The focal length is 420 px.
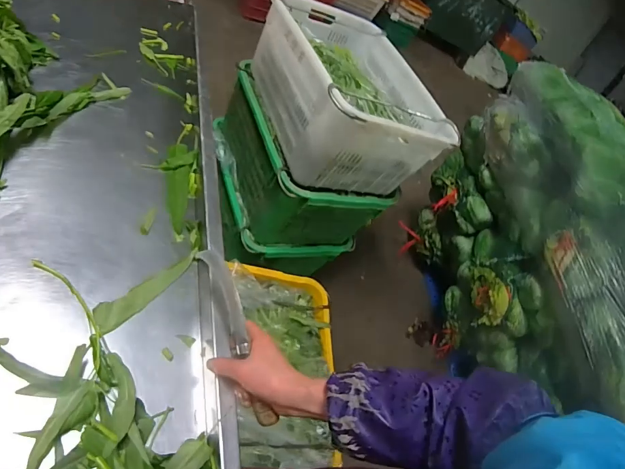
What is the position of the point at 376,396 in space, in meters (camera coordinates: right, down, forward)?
(0.062, 0.141, 0.354)

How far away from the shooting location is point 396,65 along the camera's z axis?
3.972ft

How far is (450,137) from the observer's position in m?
1.056

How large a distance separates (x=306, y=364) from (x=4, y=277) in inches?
33.19

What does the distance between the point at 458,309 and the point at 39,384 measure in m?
1.515

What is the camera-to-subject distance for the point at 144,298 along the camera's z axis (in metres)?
0.469

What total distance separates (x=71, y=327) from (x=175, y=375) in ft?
0.433

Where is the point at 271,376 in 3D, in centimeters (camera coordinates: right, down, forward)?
(-3.7, 14.0, 40.1)

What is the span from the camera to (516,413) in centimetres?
29.0

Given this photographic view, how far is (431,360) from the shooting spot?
1.663m

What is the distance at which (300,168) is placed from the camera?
1060 millimetres

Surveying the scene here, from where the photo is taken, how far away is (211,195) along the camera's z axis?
1.880 feet

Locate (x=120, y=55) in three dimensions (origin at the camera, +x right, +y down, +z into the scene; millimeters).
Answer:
(-355, -354, 701)

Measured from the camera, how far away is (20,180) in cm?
46.9

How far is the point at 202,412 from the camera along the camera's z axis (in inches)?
17.07

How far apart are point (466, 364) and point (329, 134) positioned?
1.088 metres

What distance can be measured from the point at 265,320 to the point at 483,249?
0.860 m

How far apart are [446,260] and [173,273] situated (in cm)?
145.4
